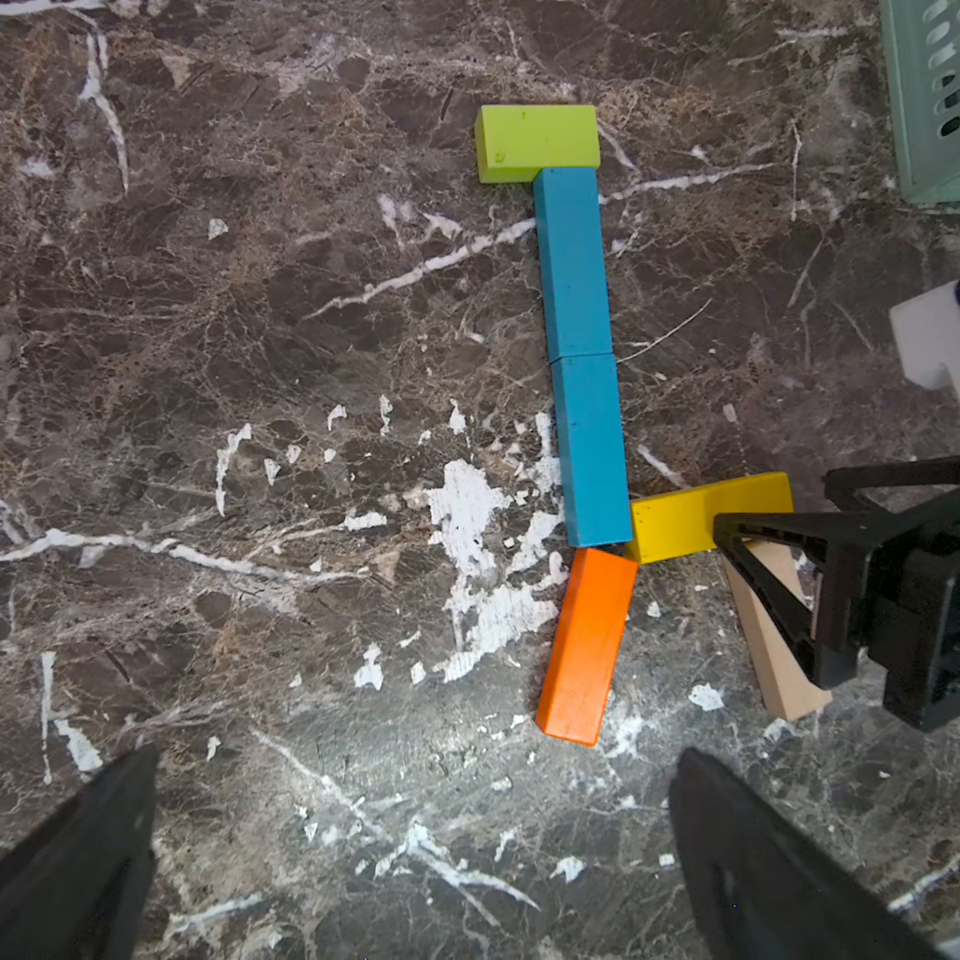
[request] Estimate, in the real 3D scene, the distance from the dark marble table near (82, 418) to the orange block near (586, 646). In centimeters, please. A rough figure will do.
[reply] 26cm.
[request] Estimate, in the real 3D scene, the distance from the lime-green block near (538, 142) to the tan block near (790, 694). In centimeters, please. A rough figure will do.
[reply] 30cm.
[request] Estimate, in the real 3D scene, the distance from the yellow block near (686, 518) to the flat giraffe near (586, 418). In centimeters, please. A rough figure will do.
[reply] 7cm.
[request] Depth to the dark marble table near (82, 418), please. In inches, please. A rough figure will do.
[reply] 10in.
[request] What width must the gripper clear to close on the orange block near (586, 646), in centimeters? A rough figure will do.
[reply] 3cm.
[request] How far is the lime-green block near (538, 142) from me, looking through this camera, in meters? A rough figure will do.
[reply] 0.27m.
